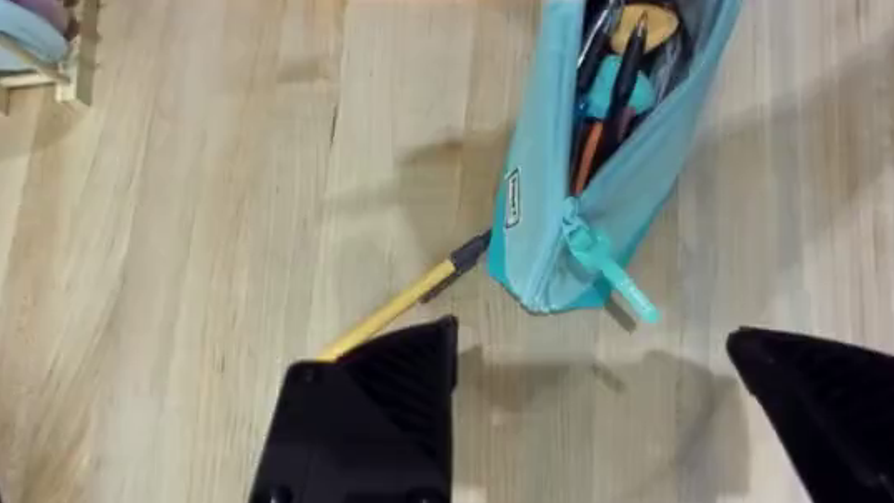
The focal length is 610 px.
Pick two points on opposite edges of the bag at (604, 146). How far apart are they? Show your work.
True size ~ 9.3 cm
Opposite edges: (516, 125), (683, 166)
Size in pixels = sqrt((683 - 516)**2 + (166 - 125)**2) = 172 px
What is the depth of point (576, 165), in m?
0.364
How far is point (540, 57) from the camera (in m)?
0.318
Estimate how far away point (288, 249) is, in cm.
40.4
